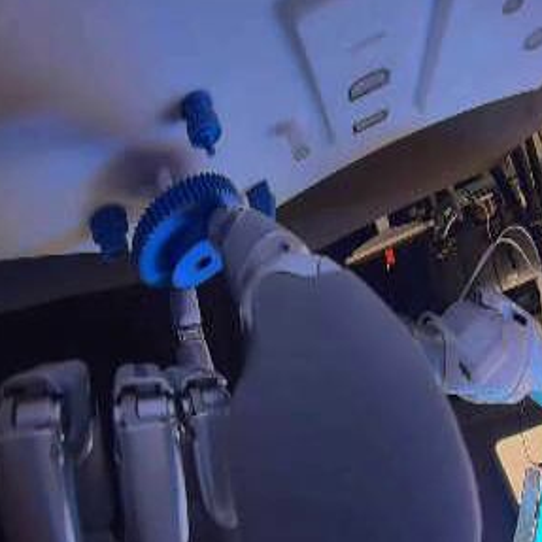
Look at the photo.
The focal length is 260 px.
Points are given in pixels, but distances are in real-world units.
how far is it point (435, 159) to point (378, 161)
About 0.121 m, straight-line.

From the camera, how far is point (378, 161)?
0.248 m.

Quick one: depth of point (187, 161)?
0.131 m.

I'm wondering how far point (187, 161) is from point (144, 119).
Roughly 0.040 m.

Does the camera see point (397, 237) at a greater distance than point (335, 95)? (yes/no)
Yes

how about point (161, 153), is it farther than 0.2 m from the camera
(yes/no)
No

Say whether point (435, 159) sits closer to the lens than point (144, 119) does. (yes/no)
No

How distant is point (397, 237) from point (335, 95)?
Roughly 1.487 m in a straight line.

